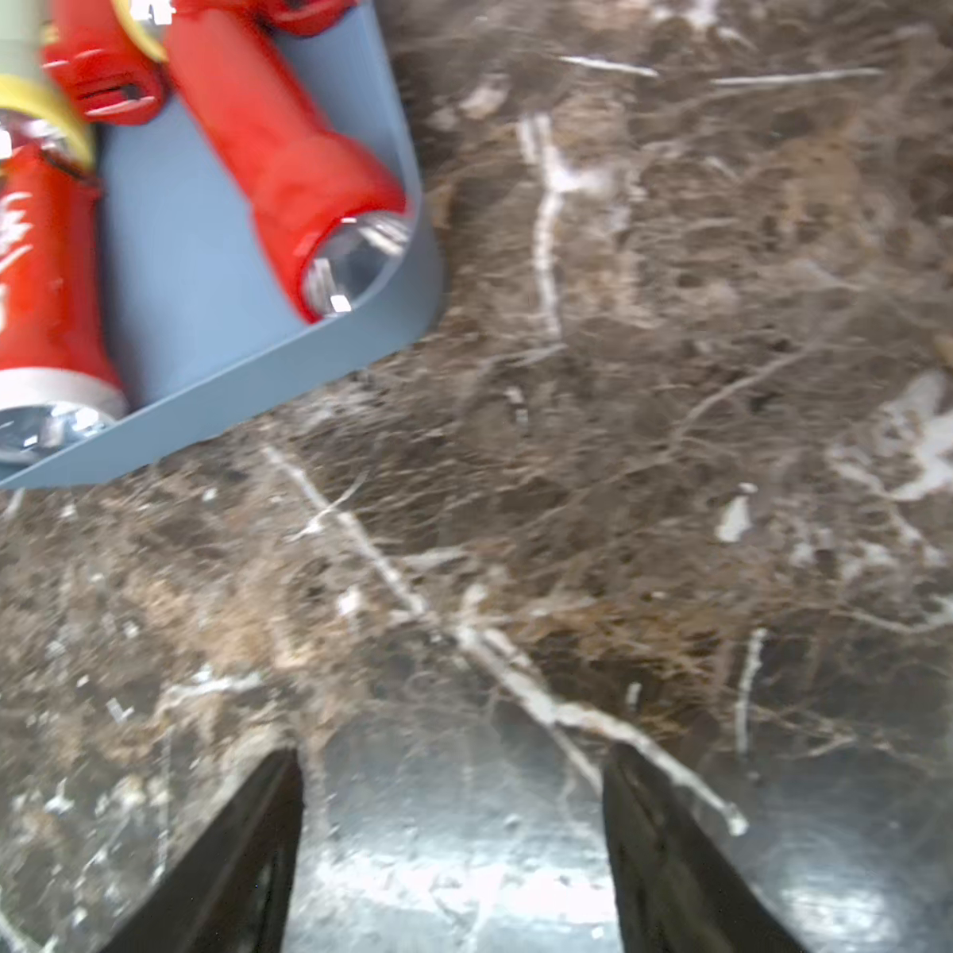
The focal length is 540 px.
<question>How far from the camera would you say the red flashlight located at column 327, row 200 is, in inches?</question>
<answer>5.5</answer>
<question>how far to strafe and how far to raise or lower to aim at the red flashlight located at column 327, row 200
(in inches)</question>
<answer>1.3 left / 3.3 up</answer>
